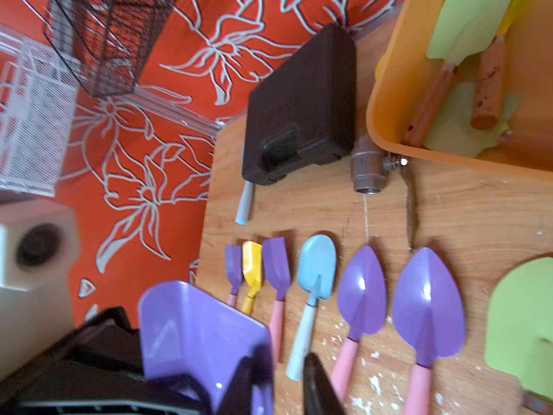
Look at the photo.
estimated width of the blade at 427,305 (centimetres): 7.4
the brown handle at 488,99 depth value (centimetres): 24.5
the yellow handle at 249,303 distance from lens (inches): 20.6
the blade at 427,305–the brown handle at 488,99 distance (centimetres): 19.5
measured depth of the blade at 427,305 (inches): 11.0
